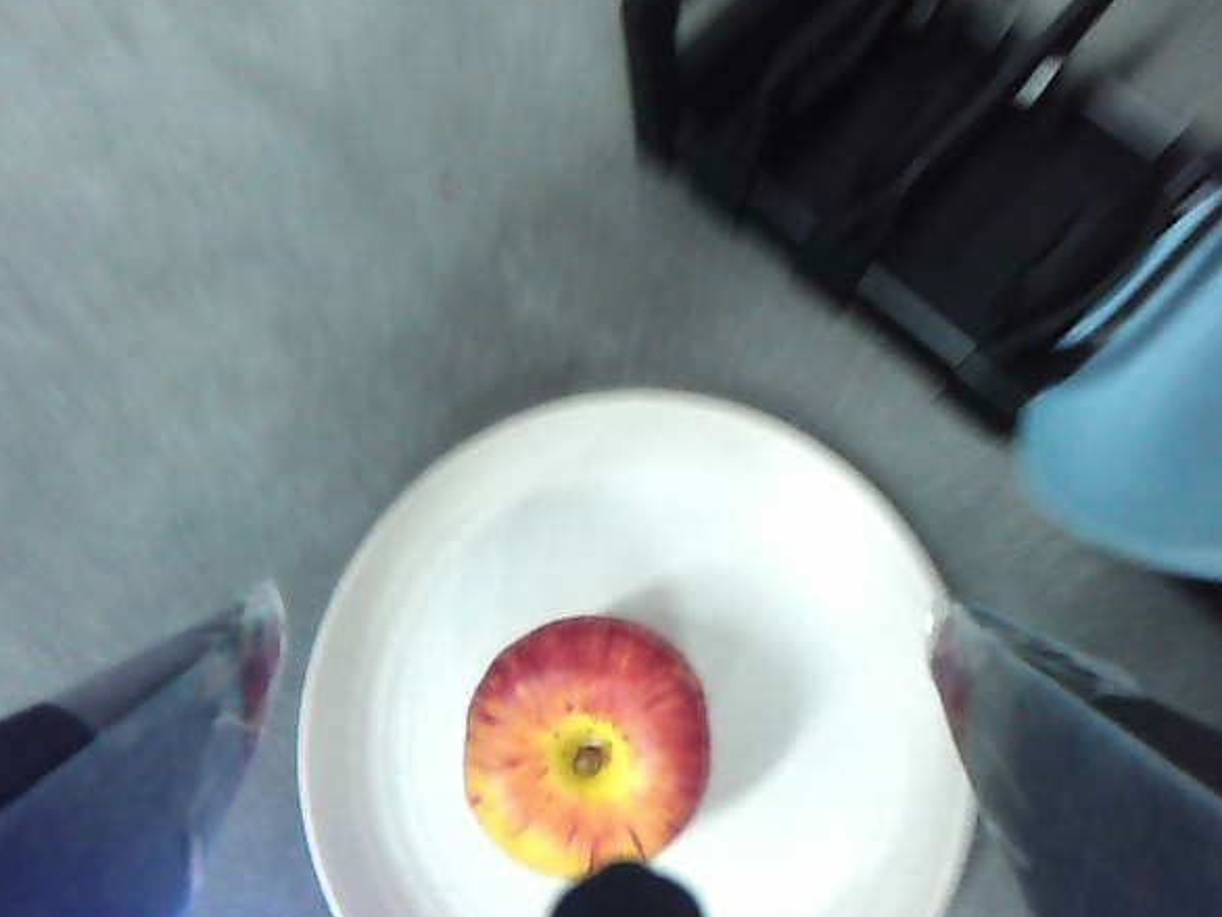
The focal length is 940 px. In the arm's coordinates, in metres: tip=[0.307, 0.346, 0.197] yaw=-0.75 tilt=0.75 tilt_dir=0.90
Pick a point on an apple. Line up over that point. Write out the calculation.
Apple: pixel (585, 742)
Going straight down, the gripper lands at: (639, 702)
Offset right in the picture ≈ -0.013 m
Offset up in the picture ≈ -0.009 m
Picture right, in the arm's axes = (cos(yaw), sin(yaw)) = (cos(-0.75), sin(-0.75)) = (0.732, -0.682)
Picture up, in the arm's axes = (-sin(yaw), cos(yaw)) = (0.682, 0.732)
Move = offset right × picture right + offset up × picture up = -0.013 × (0.732, -0.682) + (-0.009) × (0.682, 0.732) = (-0.016, 0.002) m
New position = tip + move = (0.307, 0.346) + (-0.016, 0.002) = (0.291, 0.348) m
Distance to move = √((-0.016)² + 0.002²) = 0.016 m
Already lined up (within 0.02 m)? 0.016 < 0.02, so yes
